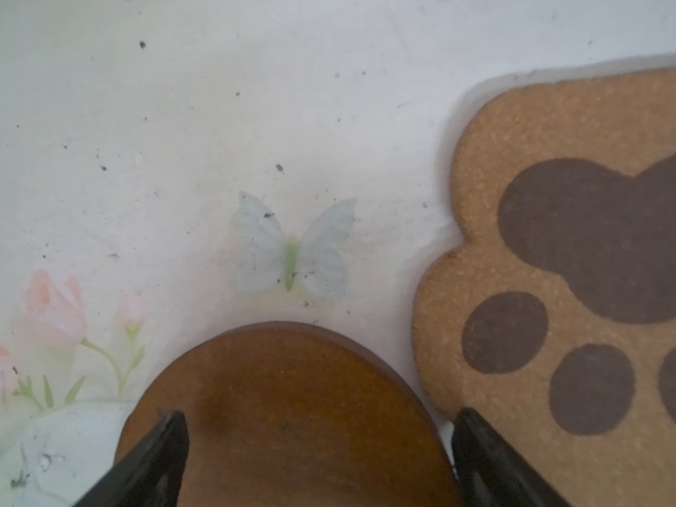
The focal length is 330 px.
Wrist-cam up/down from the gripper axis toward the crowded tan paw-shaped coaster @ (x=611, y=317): up
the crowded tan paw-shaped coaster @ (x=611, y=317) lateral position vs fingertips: right 8.1 cm
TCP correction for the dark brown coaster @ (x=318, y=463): right 0.0 cm, then down 0.7 cm
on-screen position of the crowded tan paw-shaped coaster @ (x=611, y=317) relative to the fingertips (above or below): above
